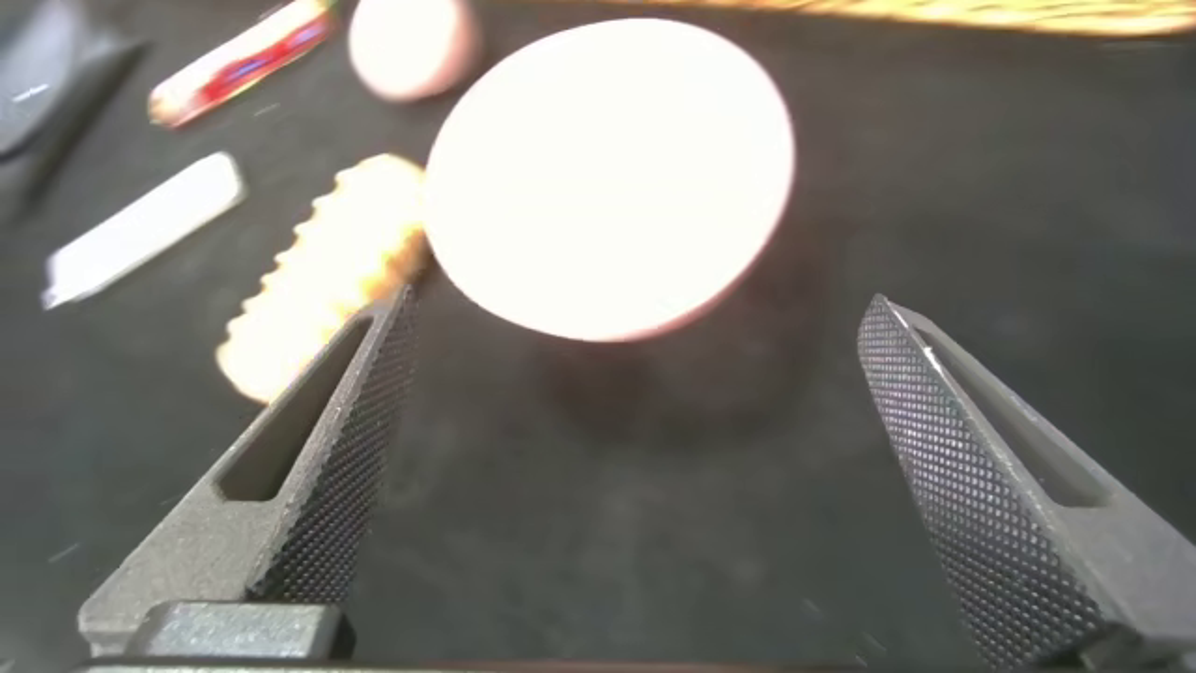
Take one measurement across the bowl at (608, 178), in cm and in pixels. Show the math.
Actual size ≈ 15.8 cm
Edge pixels: (427, 180), (793, 180)
Size in the image = 793 − 427 = 366 px
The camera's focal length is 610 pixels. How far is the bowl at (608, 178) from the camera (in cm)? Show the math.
Depth = focal length × actual size ÷ size in the image = 610 × 15.8 ÷ 366 = 26.3 cm
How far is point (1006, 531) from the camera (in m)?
0.08
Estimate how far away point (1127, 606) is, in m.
0.07
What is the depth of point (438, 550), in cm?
29.3
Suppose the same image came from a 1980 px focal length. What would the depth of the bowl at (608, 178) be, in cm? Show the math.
Depth = focal length × actual size ÷ size in the image = 1980 × 15.8 ÷ 366 = 85.5 cm
